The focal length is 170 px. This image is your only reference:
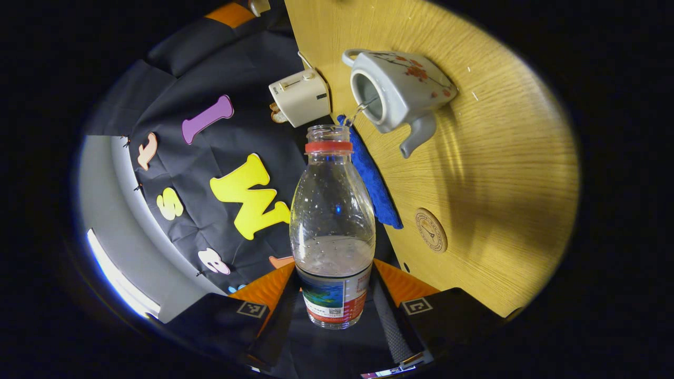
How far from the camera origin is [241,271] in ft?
2.294

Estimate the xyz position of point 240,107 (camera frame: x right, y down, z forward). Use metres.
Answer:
(-0.407, -0.408, 0.533)

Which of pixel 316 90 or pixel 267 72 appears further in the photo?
pixel 267 72

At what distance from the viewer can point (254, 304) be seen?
5.8 centimetres

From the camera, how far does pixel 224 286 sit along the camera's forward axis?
745 mm

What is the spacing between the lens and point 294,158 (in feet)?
1.942

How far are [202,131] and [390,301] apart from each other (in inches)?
34.55

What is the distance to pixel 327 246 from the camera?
89 millimetres

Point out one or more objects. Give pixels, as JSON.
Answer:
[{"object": "clear water bottle", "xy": [333, 210]}, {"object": "round coaster", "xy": [430, 237]}, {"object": "white flowered teapot", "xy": [400, 95]}]

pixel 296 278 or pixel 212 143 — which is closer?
pixel 296 278

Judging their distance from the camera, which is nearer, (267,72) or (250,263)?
(267,72)

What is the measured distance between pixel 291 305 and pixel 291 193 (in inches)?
21.84

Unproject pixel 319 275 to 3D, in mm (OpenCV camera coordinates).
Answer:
(-10, 58, 90)

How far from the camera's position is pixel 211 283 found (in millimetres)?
741

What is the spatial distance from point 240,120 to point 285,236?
589 mm

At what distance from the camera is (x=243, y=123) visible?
0.553 meters

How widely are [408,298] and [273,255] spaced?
0.738 metres

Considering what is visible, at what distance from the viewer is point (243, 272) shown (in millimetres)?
702
